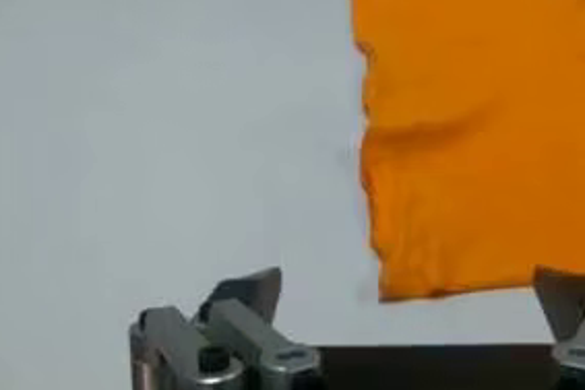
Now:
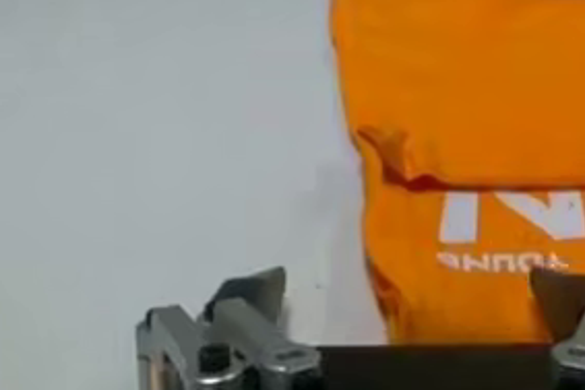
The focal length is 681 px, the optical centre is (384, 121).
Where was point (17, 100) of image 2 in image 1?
[142, 33]
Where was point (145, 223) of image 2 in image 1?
[222, 104]
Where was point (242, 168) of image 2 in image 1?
[282, 81]
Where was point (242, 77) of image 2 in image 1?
[286, 31]
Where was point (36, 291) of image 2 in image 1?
[162, 130]
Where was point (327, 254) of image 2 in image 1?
[327, 128]
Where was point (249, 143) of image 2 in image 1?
[287, 68]
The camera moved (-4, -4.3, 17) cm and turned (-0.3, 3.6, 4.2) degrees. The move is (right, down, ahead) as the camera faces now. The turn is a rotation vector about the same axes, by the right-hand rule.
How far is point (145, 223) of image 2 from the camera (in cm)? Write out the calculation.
In image 1: (222, 104)
Lens distortion: small
Without the rotation = (222, 104) rotated by (0.3, -3.6, -4.2) degrees = (175, 114)
Disparity in y = 114 − 223 = -109 px
Pixels from centre = 114 − 121 = -7 px
Depth = (focal length × move down − pixels from centre × move ahead) ÷ disparity = (681 × (-4.3) − (-7) × 17) ÷ (-109) = (-2928.3 − (-119)) ÷ (-109) = -2809.3 ÷ (-109) = 25.8 cm
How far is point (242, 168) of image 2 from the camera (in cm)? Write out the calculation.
In image 1: (282, 81)
Lens distortion: small
Without the rotation = (282, 81) rotated by (0.3, -3.6, -4.2) degrees = (235, 86)
Disparity in y = 86 − 168 = -82 px
Pixels from centre = 86 − 121 = -35 px
Depth = (focal length × move down − pixels from centre × move ahead) ÷ disparity = (681 × (-4.3) − (-35) × 17) ÷ (-82) = (-2928.3 − (-595)) ÷ (-82) = -2333.3 ÷ (-82) = 28.5 cm
